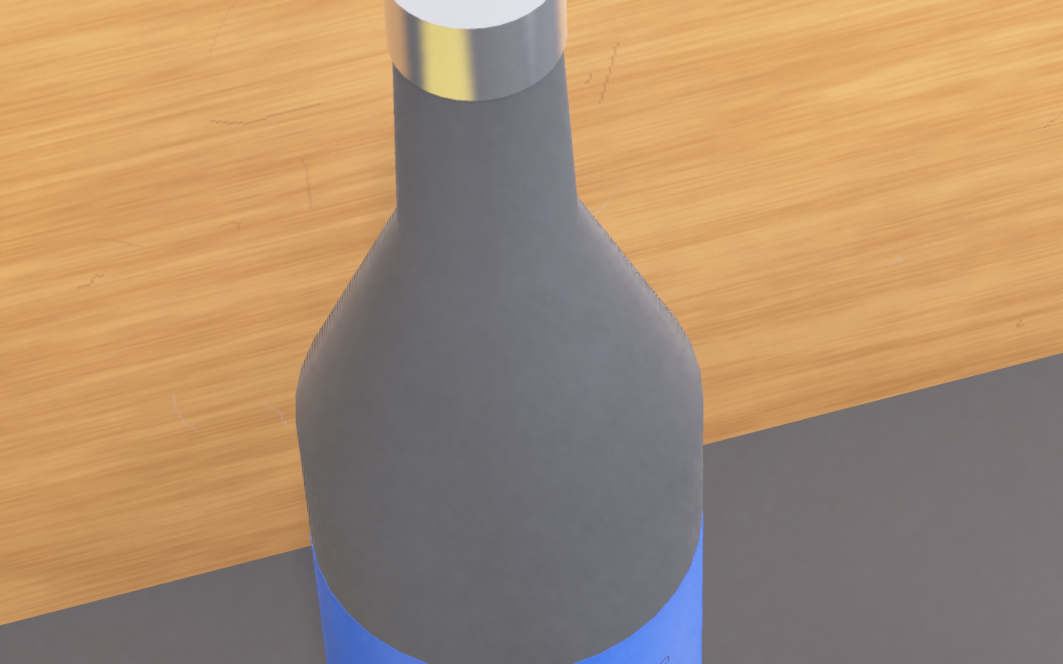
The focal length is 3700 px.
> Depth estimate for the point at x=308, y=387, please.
68.3 cm
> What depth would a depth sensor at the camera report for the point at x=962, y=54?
82.8 cm
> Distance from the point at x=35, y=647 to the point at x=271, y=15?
19.9 cm
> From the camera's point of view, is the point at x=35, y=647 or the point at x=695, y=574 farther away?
the point at x=35, y=647
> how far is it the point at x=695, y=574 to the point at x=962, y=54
17.0 cm
